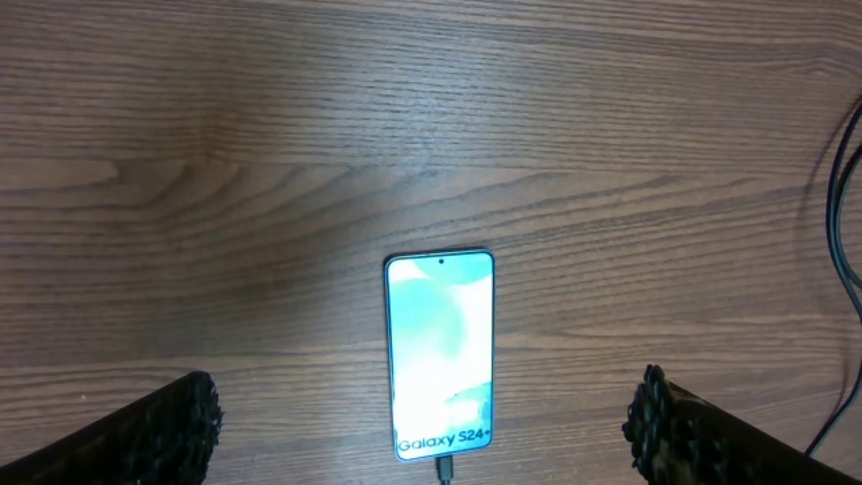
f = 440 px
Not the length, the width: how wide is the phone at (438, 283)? 0.074 meters
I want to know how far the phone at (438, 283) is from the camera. 0.294 meters
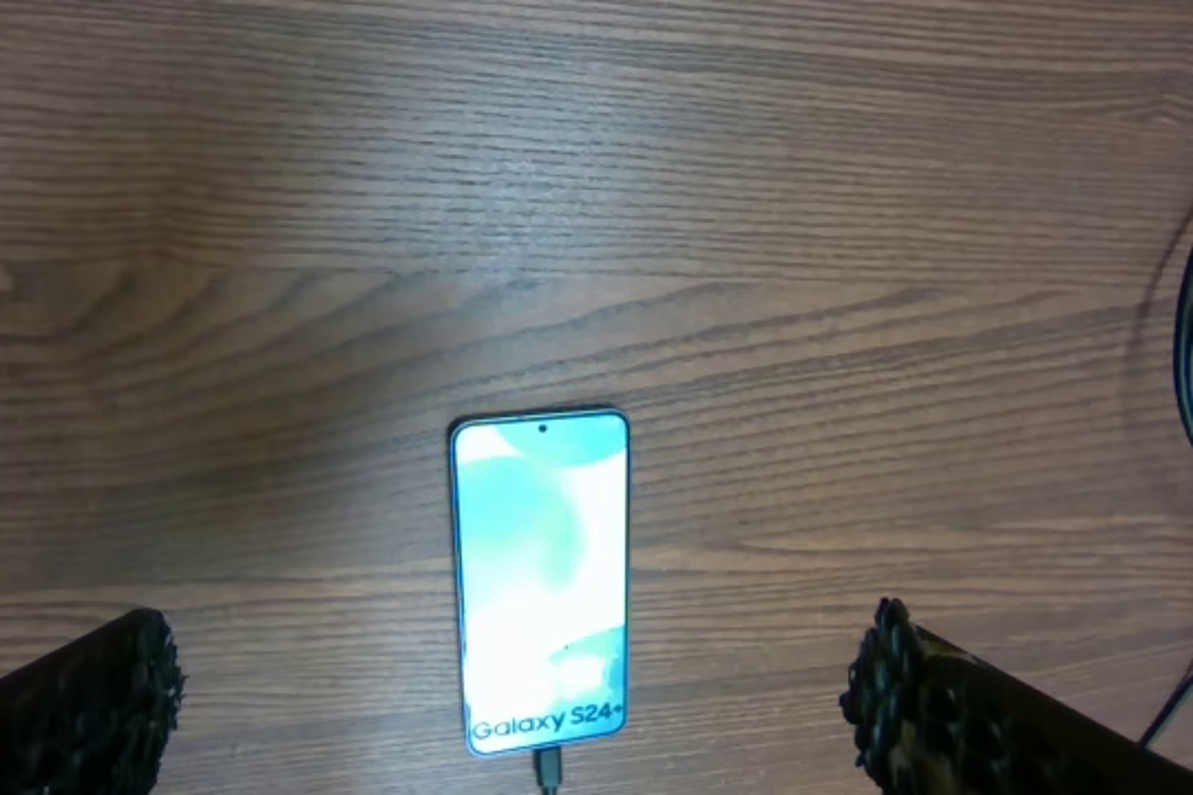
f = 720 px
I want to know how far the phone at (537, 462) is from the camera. 0.294 meters
